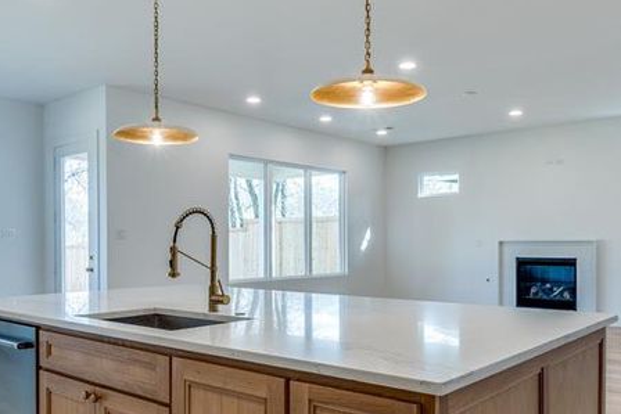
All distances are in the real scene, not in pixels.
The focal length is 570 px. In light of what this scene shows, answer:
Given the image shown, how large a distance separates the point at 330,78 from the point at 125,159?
227 centimetres

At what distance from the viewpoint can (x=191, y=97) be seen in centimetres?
643

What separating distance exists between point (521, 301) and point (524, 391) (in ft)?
23.7

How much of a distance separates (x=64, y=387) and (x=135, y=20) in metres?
2.90

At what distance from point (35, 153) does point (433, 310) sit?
583 cm

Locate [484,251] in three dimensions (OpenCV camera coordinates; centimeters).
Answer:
(266, 71, 870)

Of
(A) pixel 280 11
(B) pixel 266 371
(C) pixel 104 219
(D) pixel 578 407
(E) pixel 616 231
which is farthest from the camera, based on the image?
(E) pixel 616 231

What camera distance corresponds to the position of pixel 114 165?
5850 mm

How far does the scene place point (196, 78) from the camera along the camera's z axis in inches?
223

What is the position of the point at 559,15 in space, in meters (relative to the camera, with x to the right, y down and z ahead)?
(1.78, -1.35, 4.21)

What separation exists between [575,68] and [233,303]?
14.3 feet

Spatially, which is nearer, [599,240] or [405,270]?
[599,240]

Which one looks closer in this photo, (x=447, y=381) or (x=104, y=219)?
(x=447, y=381)

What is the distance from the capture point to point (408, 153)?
9.63 meters

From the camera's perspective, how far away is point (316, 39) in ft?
15.3

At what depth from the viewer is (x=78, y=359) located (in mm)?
2107

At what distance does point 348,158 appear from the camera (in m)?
9.10

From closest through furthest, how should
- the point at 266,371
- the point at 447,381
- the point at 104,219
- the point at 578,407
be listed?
1. the point at 447,381
2. the point at 266,371
3. the point at 578,407
4. the point at 104,219

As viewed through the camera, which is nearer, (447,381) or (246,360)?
(447,381)

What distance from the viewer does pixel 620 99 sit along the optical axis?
264 inches

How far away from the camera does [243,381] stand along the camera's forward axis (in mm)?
1557

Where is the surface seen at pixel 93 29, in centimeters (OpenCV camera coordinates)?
(-164, -132, 436)

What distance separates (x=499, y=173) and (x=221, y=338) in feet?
25.0
